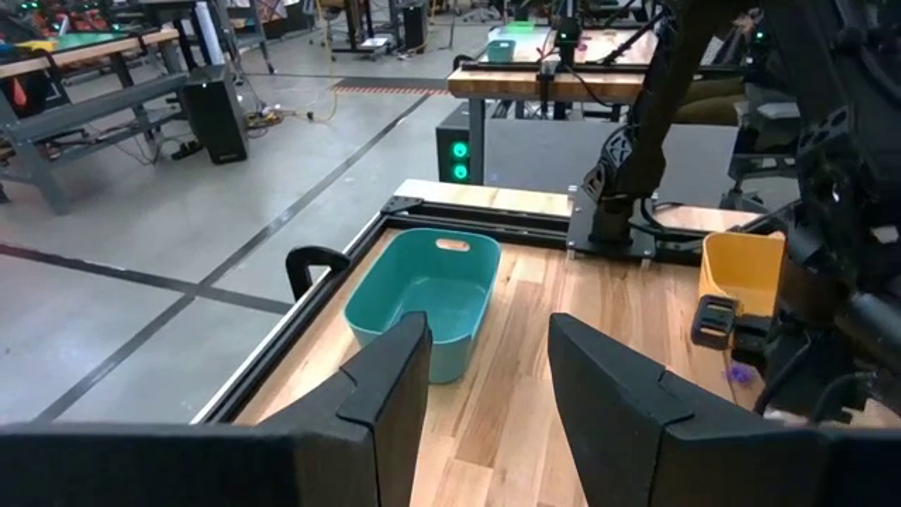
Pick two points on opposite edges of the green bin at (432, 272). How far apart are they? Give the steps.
Real size ≈ 15.8 cm
Opposite edges: (365, 277), (482, 317)
Size in pixels = √((482 − 365)² + (317 − 277)²) = 124 px
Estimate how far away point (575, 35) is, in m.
1.589
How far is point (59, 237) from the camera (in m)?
2.623
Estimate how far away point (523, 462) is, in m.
0.428
